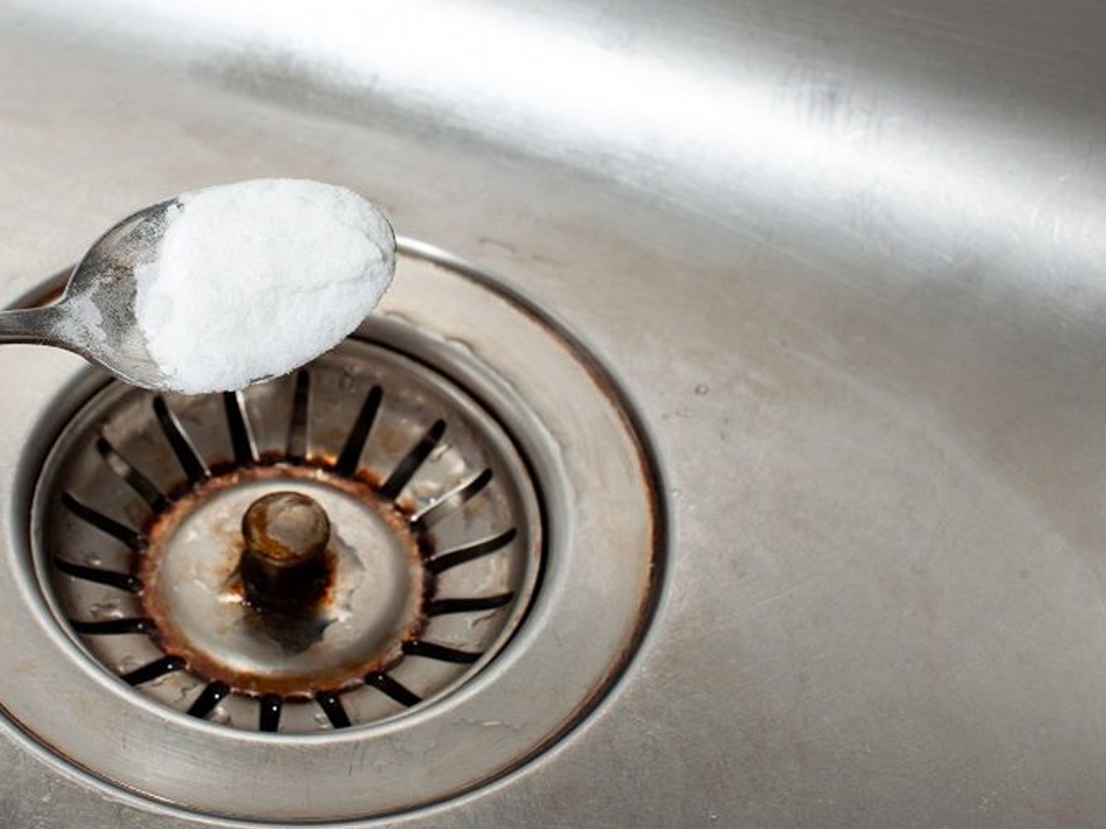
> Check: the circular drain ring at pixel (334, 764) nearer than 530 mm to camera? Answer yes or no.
Yes.
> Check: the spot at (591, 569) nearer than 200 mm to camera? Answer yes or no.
No.
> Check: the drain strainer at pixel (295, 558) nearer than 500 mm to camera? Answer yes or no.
Yes.
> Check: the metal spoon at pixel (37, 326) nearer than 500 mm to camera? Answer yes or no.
Yes.
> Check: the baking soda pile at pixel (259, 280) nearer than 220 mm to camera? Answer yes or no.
No.
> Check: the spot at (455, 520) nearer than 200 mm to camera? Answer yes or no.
No.
